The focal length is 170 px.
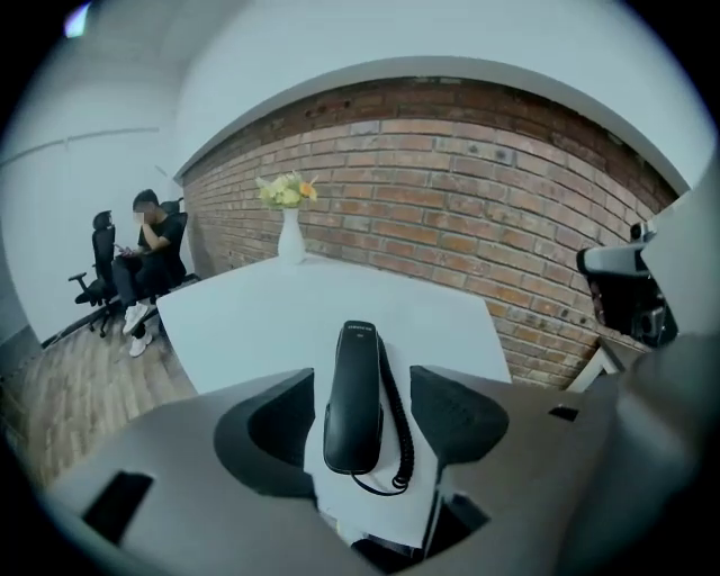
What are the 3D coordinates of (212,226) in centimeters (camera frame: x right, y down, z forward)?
(-127.3, -51.7, 113.2)

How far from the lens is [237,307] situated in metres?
0.337

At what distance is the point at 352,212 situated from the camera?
23.54 inches

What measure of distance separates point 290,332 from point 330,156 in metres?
0.638

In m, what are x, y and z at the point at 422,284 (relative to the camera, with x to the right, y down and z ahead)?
(0.208, -0.010, 0.556)

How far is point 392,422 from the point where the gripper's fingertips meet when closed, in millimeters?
129

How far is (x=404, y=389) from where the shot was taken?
0.214 metres

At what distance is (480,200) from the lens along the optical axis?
411mm

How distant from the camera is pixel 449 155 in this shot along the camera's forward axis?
0.401 m

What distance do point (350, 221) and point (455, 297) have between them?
1.485ft

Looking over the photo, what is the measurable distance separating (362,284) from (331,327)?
0.731ft

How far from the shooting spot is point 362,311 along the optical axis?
0.385m

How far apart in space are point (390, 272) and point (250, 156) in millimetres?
999

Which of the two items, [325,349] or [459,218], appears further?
[459,218]

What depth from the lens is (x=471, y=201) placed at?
0.424m

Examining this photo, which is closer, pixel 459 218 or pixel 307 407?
pixel 307 407

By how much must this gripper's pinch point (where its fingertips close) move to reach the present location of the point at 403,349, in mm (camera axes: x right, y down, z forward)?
(67, 58, 178)

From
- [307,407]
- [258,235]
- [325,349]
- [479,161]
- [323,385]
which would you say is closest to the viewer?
[307,407]

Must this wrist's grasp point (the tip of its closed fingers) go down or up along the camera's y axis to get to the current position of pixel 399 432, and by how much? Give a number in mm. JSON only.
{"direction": "down", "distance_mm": 114}

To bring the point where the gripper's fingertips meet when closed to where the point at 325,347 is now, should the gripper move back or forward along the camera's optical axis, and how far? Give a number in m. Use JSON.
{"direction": "forward", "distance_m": 0.165}

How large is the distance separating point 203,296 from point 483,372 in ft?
2.122

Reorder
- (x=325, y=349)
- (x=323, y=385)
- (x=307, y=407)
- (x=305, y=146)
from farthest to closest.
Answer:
(x=305, y=146) → (x=325, y=349) → (x=323, y=385) → (x=307, y=407)

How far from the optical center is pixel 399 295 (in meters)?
0.471

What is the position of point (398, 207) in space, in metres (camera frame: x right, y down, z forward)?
(0.125, -0.264, 0.526)

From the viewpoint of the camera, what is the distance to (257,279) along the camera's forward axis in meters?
0.469

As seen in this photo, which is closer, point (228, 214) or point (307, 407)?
point (307, 407)

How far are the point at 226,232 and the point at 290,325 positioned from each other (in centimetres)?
122.0
